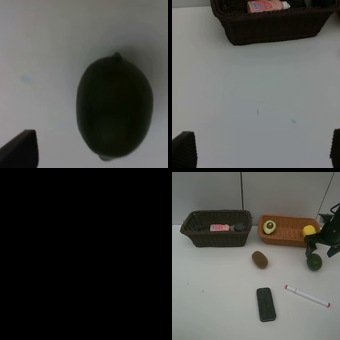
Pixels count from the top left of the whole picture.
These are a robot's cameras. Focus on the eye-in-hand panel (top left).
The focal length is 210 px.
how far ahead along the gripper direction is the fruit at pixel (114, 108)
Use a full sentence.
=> The along-axis distance from the fingertips to the fruit at pixel (114, 108) works out to 28 mm.
